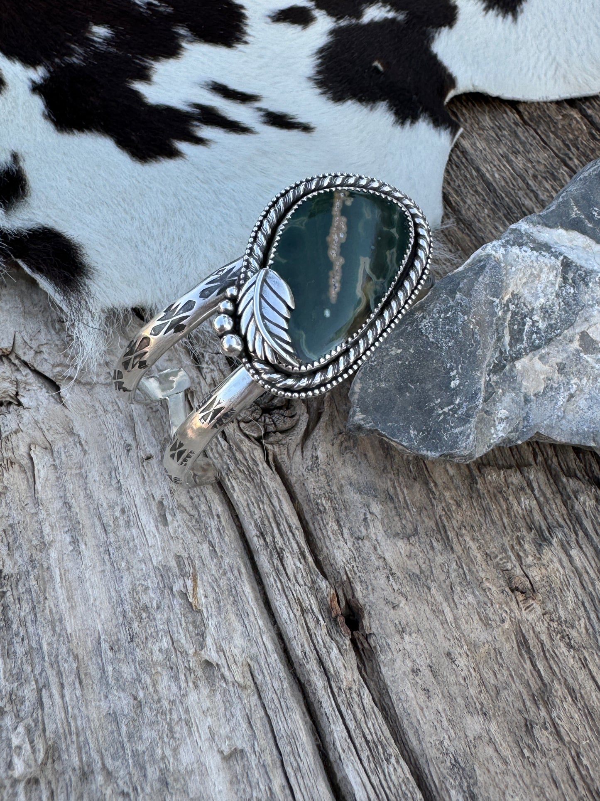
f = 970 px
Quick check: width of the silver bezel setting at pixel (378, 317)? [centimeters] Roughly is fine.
3 cm
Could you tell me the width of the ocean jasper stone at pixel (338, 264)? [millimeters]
24 mm
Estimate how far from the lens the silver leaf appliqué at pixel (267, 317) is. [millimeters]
185 mm
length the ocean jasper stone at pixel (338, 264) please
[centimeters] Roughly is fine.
4 cm
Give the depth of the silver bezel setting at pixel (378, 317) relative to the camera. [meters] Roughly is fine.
0.19 m
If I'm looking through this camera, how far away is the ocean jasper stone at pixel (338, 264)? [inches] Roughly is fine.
7 in
